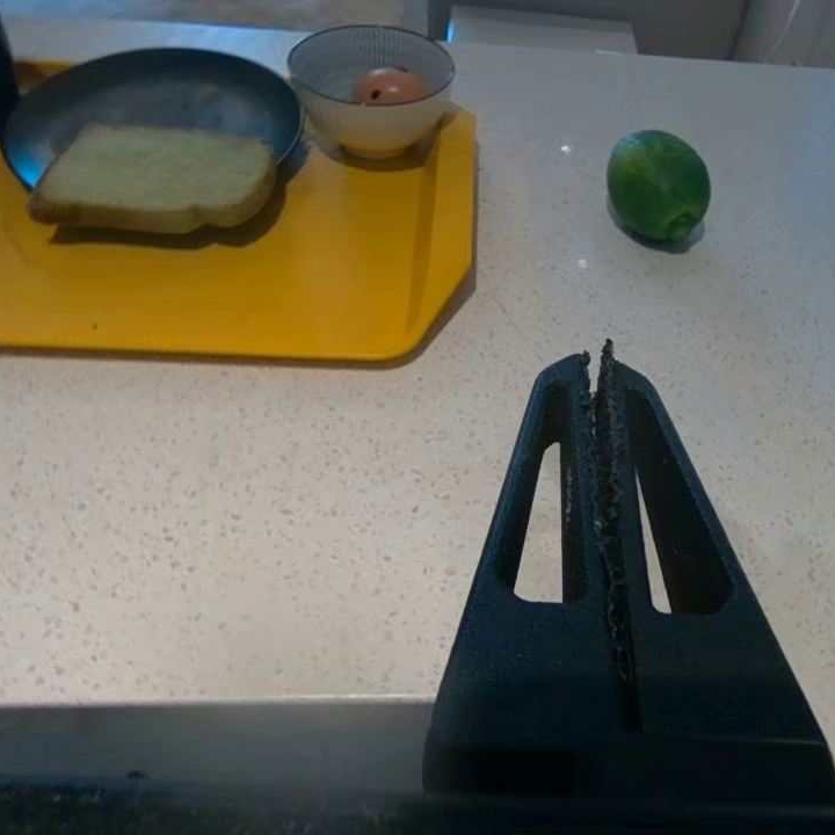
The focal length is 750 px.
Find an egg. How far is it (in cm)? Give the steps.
Position in the image: (389, 85)
Edge pixels: (355, 86), (426, 86)
Size in pixels = 426 - 355 = 71 px
Real size ≈ 5.1 cm
Distance from the camera = focal length * real size / size in pixels = 750 * 5.1 / 71 = 53.9 cm
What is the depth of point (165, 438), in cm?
39.1
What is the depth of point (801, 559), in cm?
38.2
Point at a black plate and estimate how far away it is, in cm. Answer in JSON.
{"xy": [167, 88], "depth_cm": 56.4}
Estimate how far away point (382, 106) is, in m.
0.493
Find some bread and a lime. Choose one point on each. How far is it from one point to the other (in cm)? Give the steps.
Bread: pixel (172, 181), depth ≈ 46.7 cm
Lime: pixel (656, 166), depth ≈ 49.2 cm
Gap across the image ≈ 31.0 cm
Depth gap = 49.2 - 46.7 = 2.5 cm
Straight-line distance = sqrt(gap across the image^2 + depth gap^2) = sqrt(31.0^2 + 2.5^2) = 31.1 cm
